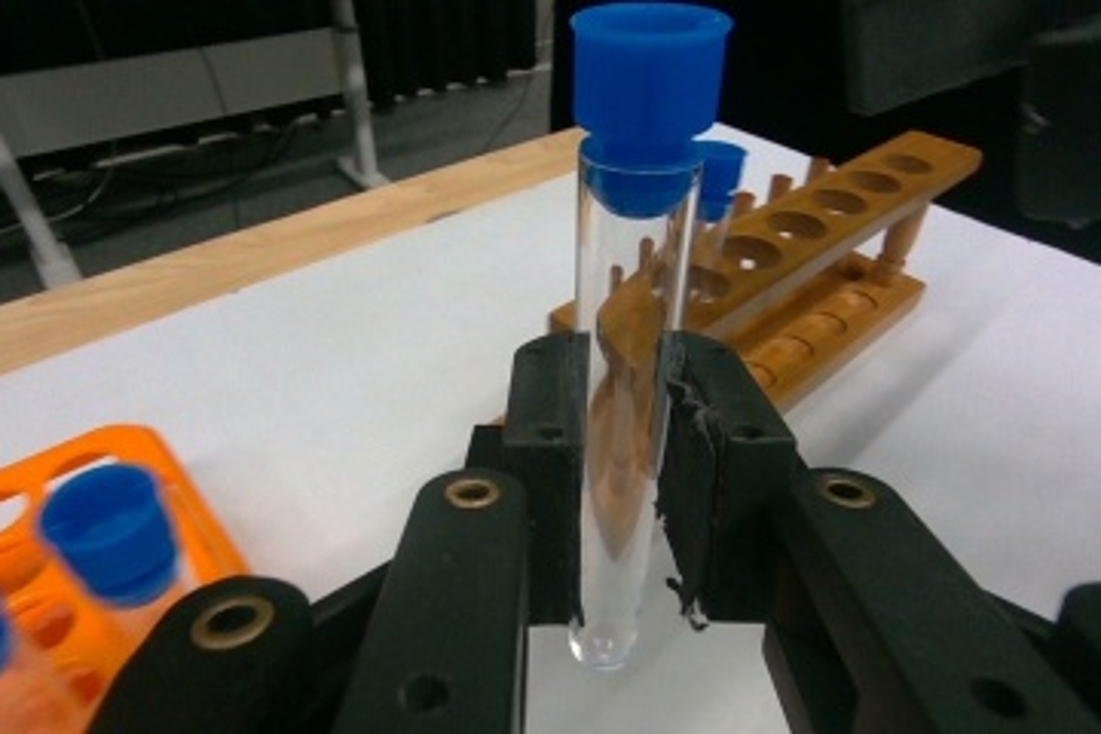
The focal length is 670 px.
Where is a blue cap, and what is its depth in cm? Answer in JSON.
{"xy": [105, 524], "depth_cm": 9.6}
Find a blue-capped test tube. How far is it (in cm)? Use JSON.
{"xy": [649, 44], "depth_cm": 5.3}
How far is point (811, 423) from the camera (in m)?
0.285
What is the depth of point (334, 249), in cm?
41.6
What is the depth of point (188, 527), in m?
0.175
